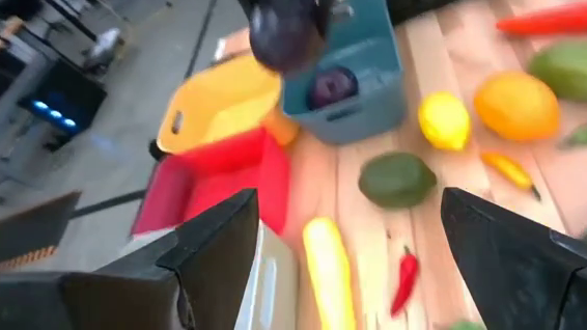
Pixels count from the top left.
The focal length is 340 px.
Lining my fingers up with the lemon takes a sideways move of 11.3 centimetres right.
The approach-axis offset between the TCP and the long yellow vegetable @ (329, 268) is 15.3 centimetres.
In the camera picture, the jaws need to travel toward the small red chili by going down.
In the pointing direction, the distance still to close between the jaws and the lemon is 22.7 centimetres.
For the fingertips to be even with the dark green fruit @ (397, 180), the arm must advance 19.3 centimetres.
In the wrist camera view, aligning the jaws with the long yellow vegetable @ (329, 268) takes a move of 0.2 centimetres left and 15.3 centimetres down.
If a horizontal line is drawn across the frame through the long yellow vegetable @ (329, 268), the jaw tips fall above it.
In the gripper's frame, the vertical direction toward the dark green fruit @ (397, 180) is down.
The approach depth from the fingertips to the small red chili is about 14.7 centimetres.
